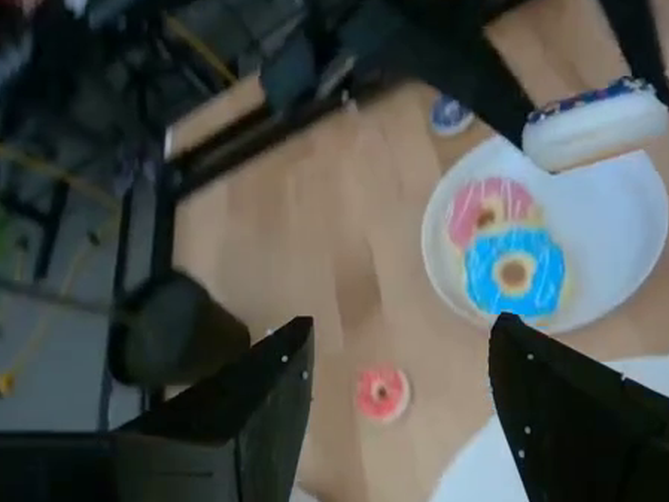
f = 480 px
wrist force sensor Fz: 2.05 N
how far between the spot at [273, 441] and the larger blue donut located at [517, 273]
(Unit: meters) 0.32
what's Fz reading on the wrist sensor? Fz is reading 2.05 N.
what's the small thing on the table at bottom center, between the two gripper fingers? a small red/pink donut, maybe a toy
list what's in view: donuts, white dishes, wooden table, black grippers, cables
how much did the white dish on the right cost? Can't tell the price of the dish from a photo.
